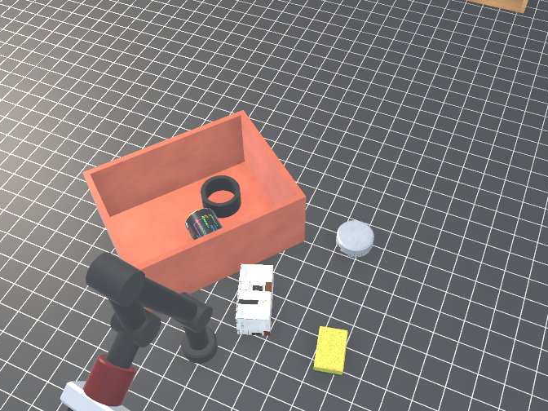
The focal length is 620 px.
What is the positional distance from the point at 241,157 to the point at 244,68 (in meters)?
0.373

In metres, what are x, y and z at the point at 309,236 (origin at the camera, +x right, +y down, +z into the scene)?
(0.083, 0.074, 1.455)

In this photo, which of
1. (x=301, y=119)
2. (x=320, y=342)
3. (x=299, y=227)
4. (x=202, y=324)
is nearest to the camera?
(x=202, y=324)

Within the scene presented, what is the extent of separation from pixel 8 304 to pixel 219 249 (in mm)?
495

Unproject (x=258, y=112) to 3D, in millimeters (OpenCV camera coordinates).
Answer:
(-42, -256, 1707)

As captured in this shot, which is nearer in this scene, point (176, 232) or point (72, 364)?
point (72, 364)

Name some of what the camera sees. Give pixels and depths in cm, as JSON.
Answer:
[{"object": "sponge", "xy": [330, 351], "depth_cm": 125.5}, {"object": "can", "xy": [355, 238], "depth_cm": 140.8}, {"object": "box", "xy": [254, 299], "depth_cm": 127.2}]

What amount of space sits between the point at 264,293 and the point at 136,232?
1.243 feet

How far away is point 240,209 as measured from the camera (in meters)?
1.504

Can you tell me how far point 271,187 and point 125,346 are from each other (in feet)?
1.966

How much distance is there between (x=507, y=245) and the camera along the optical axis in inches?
56.35

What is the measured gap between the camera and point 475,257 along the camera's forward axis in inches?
55.68

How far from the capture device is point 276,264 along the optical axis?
141.1 centimetres

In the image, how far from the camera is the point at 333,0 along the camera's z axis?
79.25 inches

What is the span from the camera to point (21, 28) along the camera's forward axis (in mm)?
1958

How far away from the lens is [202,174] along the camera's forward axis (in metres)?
1.550

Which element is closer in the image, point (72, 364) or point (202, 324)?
point (202, 324)

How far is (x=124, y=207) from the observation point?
1497 millimetres
